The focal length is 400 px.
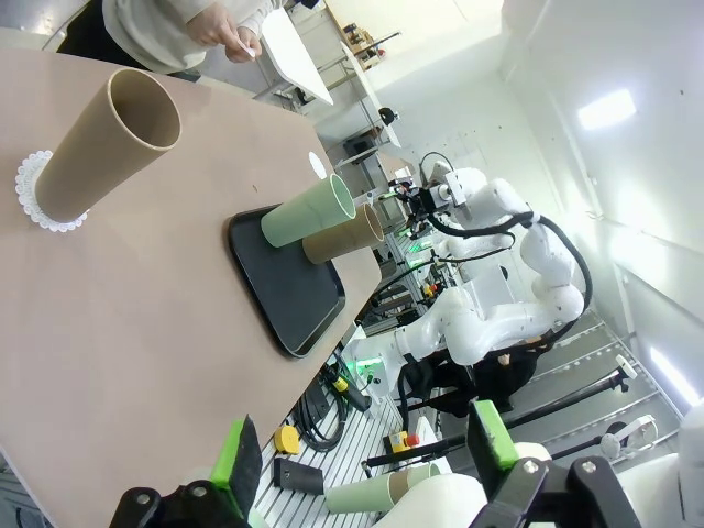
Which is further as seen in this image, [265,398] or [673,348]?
[673,348]

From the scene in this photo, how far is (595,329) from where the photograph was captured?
4.412 meters

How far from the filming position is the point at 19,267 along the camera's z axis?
0.271m

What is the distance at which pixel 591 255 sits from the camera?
443.3cm

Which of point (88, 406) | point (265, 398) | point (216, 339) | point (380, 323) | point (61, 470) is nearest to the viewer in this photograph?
point (61, 470)

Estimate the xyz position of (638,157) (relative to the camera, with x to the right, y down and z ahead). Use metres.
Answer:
(2.380, -0.910, 2.585)

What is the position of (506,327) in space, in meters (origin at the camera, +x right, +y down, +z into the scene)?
(0.436, 0.165, 1.046)

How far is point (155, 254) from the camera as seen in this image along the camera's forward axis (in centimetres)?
44.9

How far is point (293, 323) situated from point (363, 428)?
54.1 cm

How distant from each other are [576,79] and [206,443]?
3962 millimetres

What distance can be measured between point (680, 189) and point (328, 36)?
3.553 meters

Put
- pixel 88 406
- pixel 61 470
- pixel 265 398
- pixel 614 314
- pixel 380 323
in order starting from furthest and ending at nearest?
pixel 614 314, pixel 380 323, pixel 265 398, pixel 88 406, pixel 61 470

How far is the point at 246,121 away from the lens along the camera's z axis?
2.681ft

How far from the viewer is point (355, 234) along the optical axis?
2.585 feet

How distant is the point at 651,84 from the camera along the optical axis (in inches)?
77.35

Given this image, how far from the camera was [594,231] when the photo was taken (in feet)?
13.364

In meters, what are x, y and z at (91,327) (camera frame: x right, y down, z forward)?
(-0.253, 0.058, 0.330)

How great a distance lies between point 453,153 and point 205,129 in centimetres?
489.9

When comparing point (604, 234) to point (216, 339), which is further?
point (604, 234)

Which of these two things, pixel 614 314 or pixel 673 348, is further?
pixel 614 314

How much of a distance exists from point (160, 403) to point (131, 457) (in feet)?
0.237

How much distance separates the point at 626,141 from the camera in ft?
8.741

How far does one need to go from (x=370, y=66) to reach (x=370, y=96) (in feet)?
3.439
